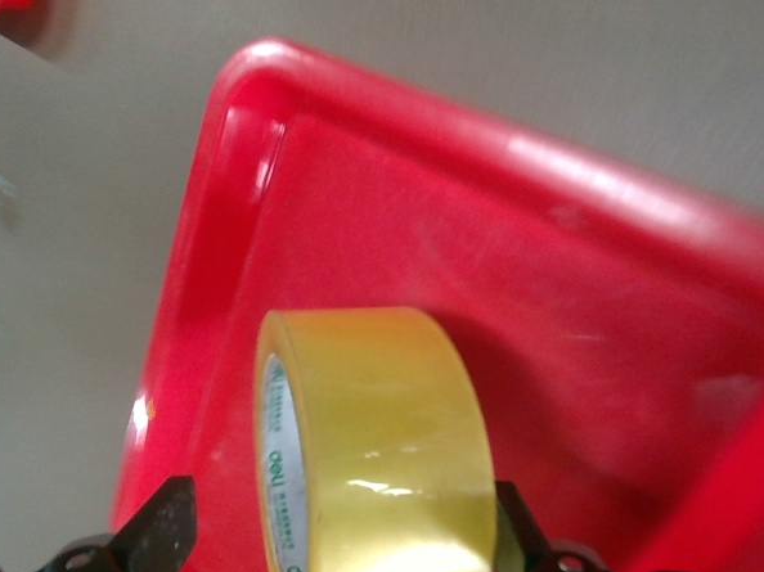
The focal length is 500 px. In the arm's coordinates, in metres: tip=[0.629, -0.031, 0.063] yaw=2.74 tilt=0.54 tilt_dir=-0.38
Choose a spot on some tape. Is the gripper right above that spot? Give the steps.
Tape: pixel (376, 450)
Where the gripper would land: (428, 429)
Offset right in the picture ≈ 0.027 m (measured parallel to the ground, though from here the point appears left of the landing spot)
Offset up in the picture ≈ 0.030 m (measured parallel to the ground, though from here the point appears below the landing spot)
Picture right, in the arm's axes = (cos(yaw), sin(yaw)) = (cos(2.74), sin(2.74)) = (-0.920, 0.391)
Picture up, in the arm's axes = (-sin(yaw), cos(yaw)) = (-0.391, -0.920)
Move = offset right × picture right + offset up × picture up = 0.027 × (-0.920, 0.391) + 0.030 × (-0.391, -0.920) = (-0.037, -0.017) m
Goal = tip + move = (0.629, -0.031) + (-0.037, -0.017) = (0.592, -0.048) m
Distance to move = √((-0.037)² + (-0.017)²) = 0.041 m
Lined up (within 0.02 m)? 0.041 ≥ 0.02, so no
